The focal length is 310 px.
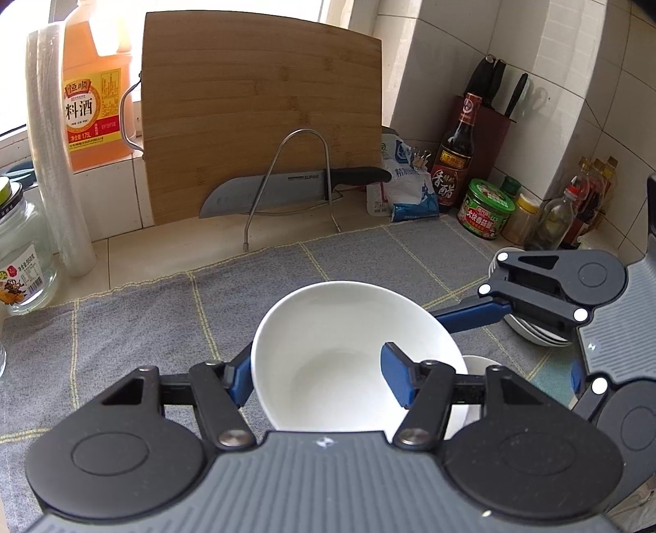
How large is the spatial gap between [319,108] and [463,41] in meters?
0.392

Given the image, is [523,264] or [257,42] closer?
[523,264]

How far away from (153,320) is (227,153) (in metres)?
0.201

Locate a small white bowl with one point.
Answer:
(478, 365)

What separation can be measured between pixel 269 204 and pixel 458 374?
0.327 meters

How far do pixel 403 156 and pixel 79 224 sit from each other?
1.655 feet

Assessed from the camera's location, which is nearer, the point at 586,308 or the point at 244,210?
the point at 586,308

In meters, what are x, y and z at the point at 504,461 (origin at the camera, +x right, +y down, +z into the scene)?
(0.035, 0.036, 0.044)

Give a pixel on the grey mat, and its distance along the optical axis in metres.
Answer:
(144, 328), 0.261 metres

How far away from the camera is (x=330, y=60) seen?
1.132 feet

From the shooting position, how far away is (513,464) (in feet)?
0.140

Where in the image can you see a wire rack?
(274,160)

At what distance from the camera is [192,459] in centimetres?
4.8

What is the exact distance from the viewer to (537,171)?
499 millimetres

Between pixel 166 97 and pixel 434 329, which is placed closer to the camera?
pixel 434 329

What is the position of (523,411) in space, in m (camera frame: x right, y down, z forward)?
(0.049, 0.033, 0.058)

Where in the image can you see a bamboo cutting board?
[263, 135]

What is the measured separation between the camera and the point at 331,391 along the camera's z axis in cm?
15.5

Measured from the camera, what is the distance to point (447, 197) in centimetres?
54.5

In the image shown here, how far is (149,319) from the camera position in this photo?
0.271 m

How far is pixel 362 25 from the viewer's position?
1.387ft
